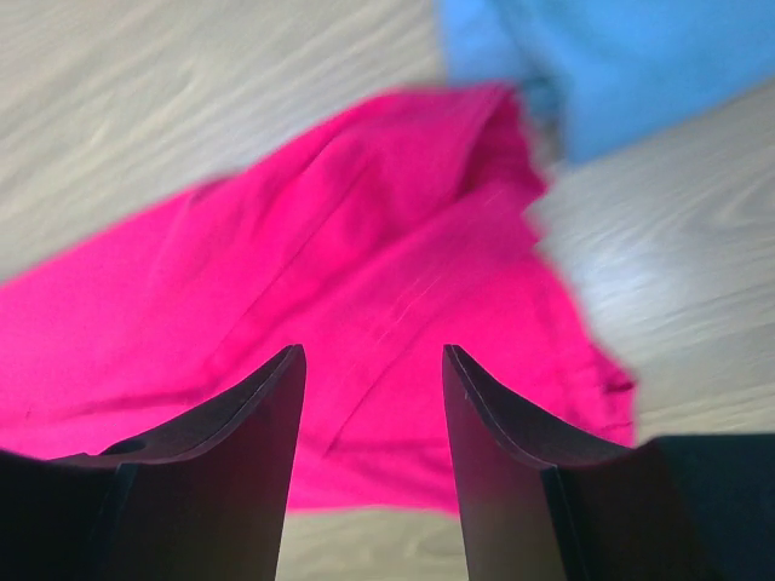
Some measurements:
Tell me the distance from the camera to the cloth at pixel <372, 245>. In m, please. No need to be exact. 0.24 m
